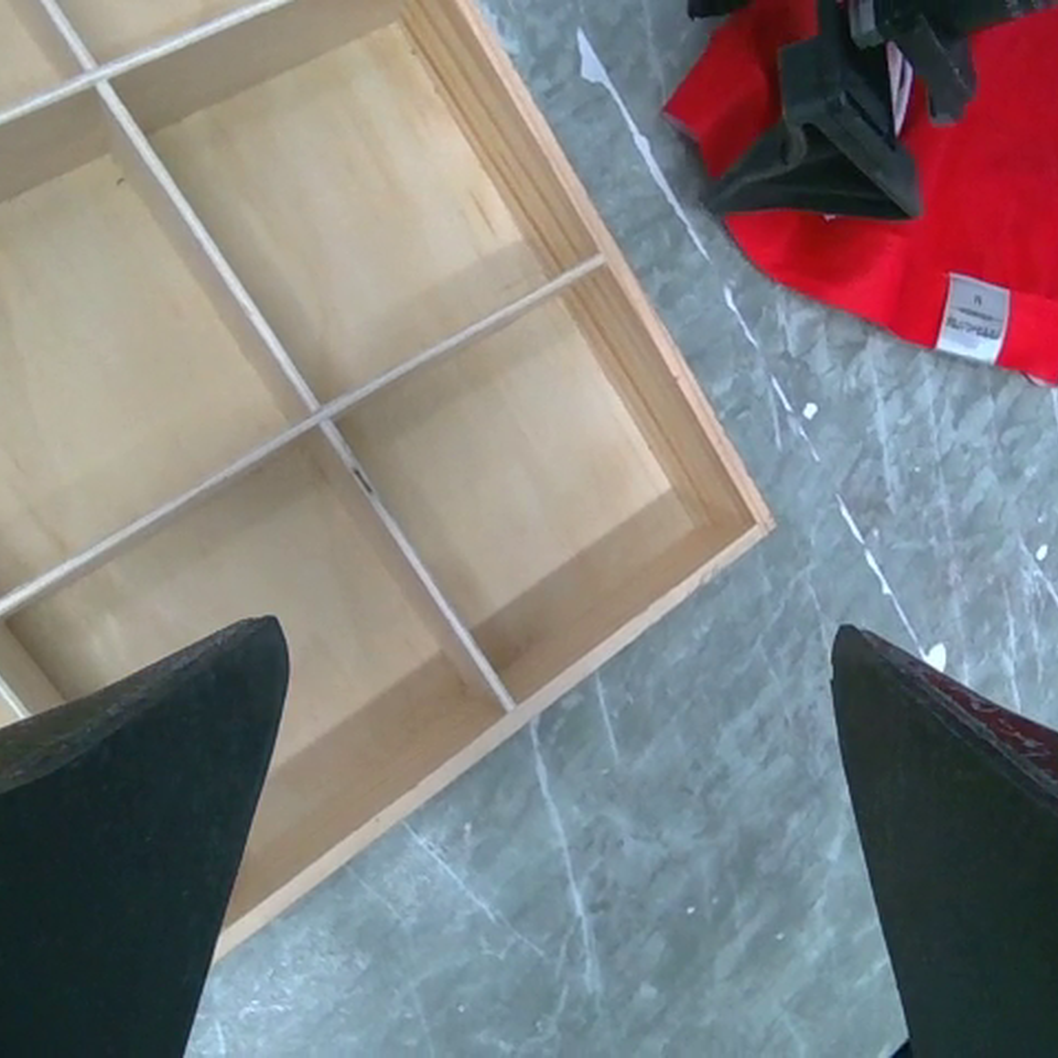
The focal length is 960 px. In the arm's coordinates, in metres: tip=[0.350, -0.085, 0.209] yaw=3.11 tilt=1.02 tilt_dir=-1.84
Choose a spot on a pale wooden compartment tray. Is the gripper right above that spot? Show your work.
Pale wooden compartment tray: pixel (166, 342)
Where the gripper would land: (376, 630)
Offset right in the image ≈ -0.071 m
Offset up in the image ≈ 0.093 m
Image right, in the arm's axes = (cos(yaw), sin(yaw)) = (cos(3.11), sin(3.11)) = (-1.000, 0.032)
Image up, in the arm's axes = (-sin(yaw), cos(yaw)) = (-0.032, -1.000)
Move = offset right × image right + offset up × image up = -0.071 × (-1.000, 0.032) + 0.093 × (-0.032, -1.000) = (0.068, -0.095) m
Target = tip + move = (0.350, -0.085) + (0.068, -0.095) = (0.418, -0.180) m
Length of the move = √(0.068² + (-0.095)²) = 0.117 m
Lined up (within 0.02 m)? 0.117 ≥ 0.02, so no
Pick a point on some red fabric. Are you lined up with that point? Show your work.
Red fabric: pixel (1015, 166)
Where the gripper would land: (376, 630)
Offset right in the image ≈ 0.274 m
Offset up in the image ≈ 0.209 m
Image right, in the arm's axes = (cos(yaw), sin(yaw)) = (cos(3.11), sin(3.11)) = (-1.000, 0.032)
Image up, in the arm's axes = (-sin(yaw), cos(yaw)) = (-0.032, -1.000)
Move = offset right × image right + offset up × image up = 0.274 × (-1.000, 0.032) + 0.209 × (-0.032, -1.000) = (-0.281, -0.200) m
Target = tip + move = (0.350, -0.085) + (-0.281, -0.200) = (0.069, -0.285) m
Length of the move = √((-0.281)² + (-0.200)²) = 0.345 m
Lined up (within 0.02 m)? 0.345 ≥ 0.02, so no
